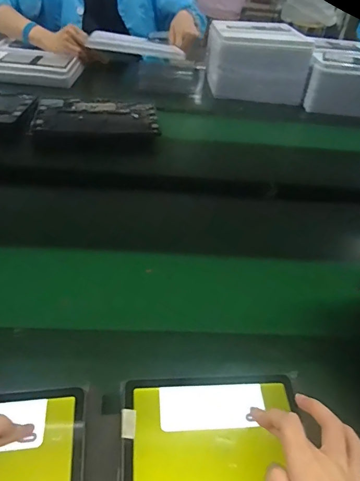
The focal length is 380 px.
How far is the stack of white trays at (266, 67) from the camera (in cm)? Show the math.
Opposite edges: (205, 62), (311, 62)
Physical size ≈ 29.1 cm
Size in pixels = 311 - 205 = 106 px
Depth = focal length · physical size / size in pixels = 380 · 29.1 / 106 = 104.3 cm
